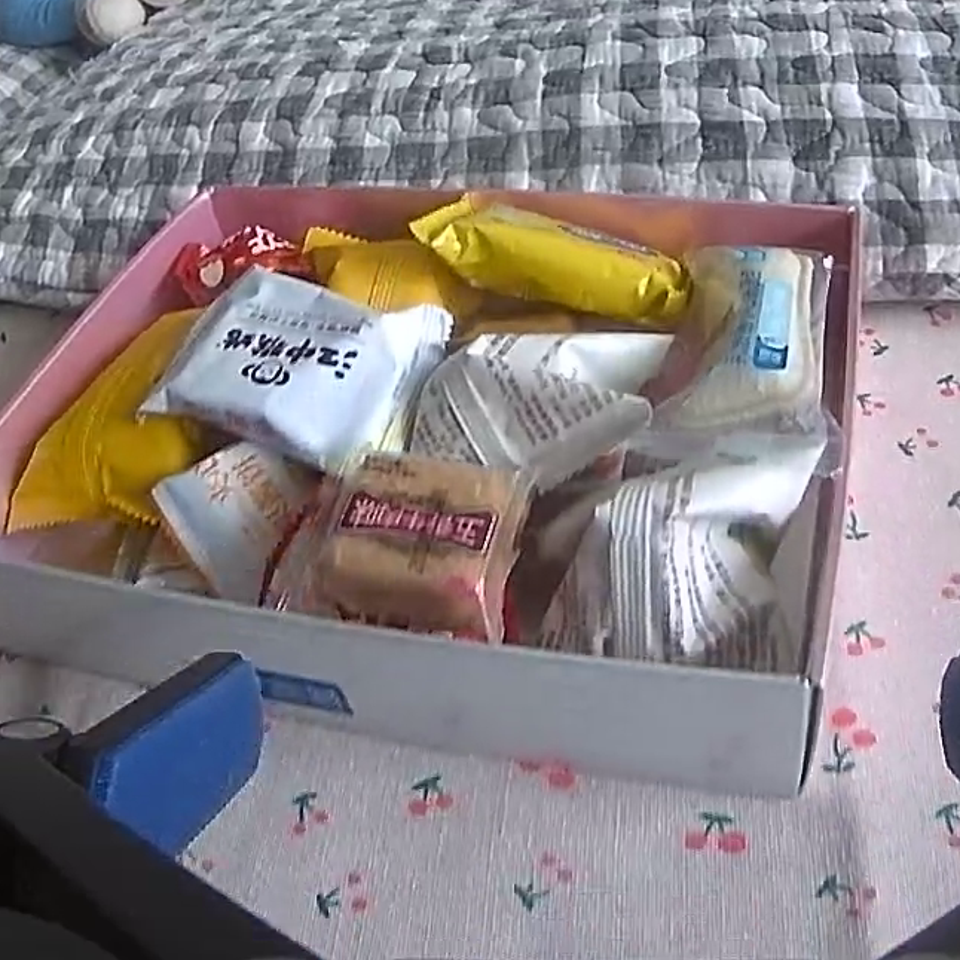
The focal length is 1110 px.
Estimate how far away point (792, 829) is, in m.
0.238
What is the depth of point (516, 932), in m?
0.223
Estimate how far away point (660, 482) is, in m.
0.254
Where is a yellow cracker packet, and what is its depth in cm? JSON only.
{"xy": [506, 250], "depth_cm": 33.7}
